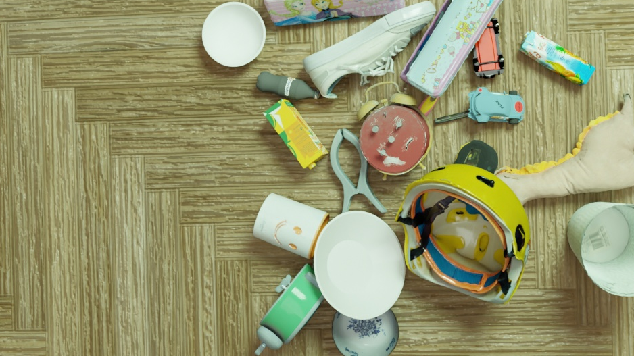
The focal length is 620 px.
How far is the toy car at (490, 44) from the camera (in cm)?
104.2
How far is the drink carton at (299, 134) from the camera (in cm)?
105.8
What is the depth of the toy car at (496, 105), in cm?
102.8
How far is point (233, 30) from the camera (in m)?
1.056
